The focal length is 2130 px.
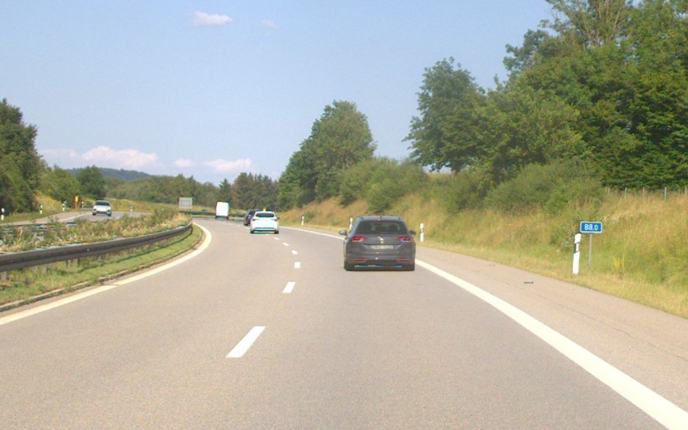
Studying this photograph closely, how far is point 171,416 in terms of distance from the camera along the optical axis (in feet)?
53.2

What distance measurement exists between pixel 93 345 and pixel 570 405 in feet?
30.5

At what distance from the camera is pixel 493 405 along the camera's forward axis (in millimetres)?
17170

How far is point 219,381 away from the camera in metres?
19.4

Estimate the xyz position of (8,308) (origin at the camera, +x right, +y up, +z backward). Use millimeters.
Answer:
(-5019, -1387, -32073)

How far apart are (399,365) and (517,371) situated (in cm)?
151

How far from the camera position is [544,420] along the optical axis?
15.8m

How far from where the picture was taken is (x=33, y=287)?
37.6 m

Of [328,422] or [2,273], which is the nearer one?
[328,422]

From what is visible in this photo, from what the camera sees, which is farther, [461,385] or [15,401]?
[461,385]

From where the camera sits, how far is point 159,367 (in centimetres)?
2124

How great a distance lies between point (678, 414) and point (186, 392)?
4.38 m

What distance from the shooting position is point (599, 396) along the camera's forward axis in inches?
705

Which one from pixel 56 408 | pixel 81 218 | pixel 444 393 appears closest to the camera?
pixel 56 408

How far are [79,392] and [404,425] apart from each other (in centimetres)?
404

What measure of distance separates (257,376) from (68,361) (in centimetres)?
282

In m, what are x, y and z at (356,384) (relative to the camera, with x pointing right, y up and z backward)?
(0.11, -1.52, -19.29)

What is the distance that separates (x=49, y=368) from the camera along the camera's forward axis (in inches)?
846

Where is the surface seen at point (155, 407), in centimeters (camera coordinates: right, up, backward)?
(-149, -152, -1693)

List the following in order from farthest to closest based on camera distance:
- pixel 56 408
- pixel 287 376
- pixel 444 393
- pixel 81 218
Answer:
pixel 81 218 > pixel 287 376 > pixel 444 393 > pixel 56 408

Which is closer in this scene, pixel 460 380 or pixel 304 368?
pixel 460 380

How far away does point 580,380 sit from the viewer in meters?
19.6

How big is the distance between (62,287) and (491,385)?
19802 mm
